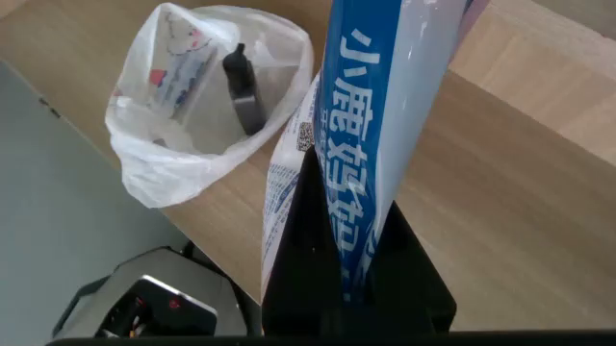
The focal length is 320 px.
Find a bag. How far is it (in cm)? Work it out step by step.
Pixel: (180, 140)
Edge pixels: (128, 51), (262, 144)
Span in pixels = √((262 − 128)² + (144 − 51)²) = 163 px
True span ≈ 24.5 cm
Depth = focal length × true span ÷ span in pixels = 320 × 24.5 ÷ 163 = 48.1 cm
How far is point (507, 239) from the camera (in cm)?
44.7
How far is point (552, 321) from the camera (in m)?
0.413
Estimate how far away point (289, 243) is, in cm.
7.7
